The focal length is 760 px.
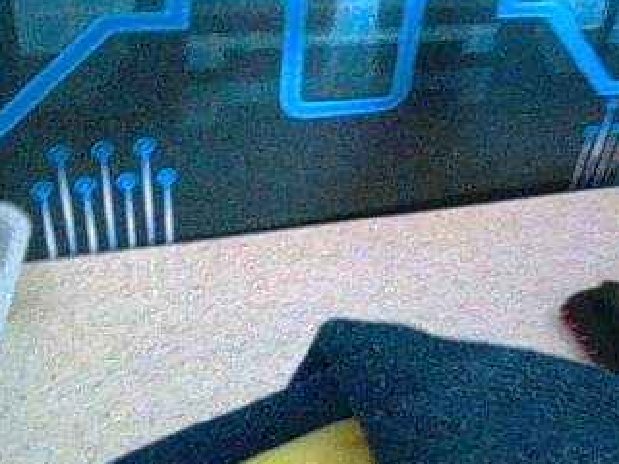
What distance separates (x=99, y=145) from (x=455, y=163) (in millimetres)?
381

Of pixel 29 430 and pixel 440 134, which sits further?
pixel 440 134

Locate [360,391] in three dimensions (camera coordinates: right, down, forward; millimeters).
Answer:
(6, 17, 81)

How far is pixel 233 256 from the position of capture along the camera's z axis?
0.81 meters

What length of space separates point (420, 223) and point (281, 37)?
0.944 feet

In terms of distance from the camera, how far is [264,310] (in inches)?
29.82

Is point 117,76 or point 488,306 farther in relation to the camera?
point 488,306

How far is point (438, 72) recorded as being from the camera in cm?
75.8

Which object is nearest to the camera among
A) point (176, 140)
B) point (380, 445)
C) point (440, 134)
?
point (380, 445)

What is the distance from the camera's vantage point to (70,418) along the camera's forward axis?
66.5 cm

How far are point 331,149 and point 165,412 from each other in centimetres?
30.1

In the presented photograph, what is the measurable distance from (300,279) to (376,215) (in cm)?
13.5

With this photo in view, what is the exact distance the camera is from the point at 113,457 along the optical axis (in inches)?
25.28

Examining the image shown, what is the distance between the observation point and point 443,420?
0.07m

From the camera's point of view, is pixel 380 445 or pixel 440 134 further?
pixel 440 134

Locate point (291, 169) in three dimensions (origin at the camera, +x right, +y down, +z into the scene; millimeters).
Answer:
(-17, -66, 794)

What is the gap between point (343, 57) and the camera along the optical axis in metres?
0.72

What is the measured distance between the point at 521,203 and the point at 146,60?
0.48m

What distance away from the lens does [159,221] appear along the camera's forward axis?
79.6cm

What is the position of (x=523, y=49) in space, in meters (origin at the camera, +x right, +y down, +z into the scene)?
(0.226, -0.194, 0.766)

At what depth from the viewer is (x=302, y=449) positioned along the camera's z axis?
0.08 m

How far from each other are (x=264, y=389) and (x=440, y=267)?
23.9 cm

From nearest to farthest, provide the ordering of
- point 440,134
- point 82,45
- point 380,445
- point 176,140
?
point 380,445 < point 82,45 < point 176,140 < point 440,134
